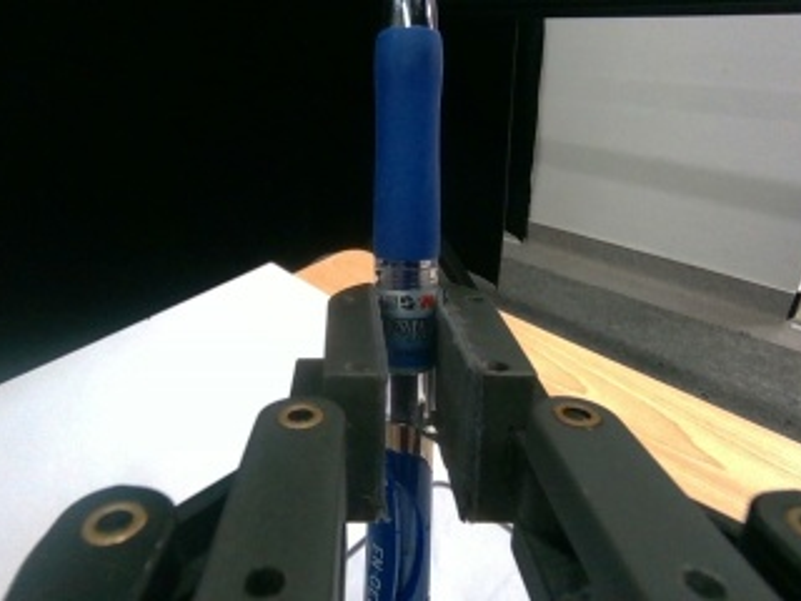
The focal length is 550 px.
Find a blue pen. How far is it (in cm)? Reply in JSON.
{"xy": [406, 457], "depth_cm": 9.6}
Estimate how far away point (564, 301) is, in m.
1.539
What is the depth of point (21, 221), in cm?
72.9
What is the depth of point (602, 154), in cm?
154.3
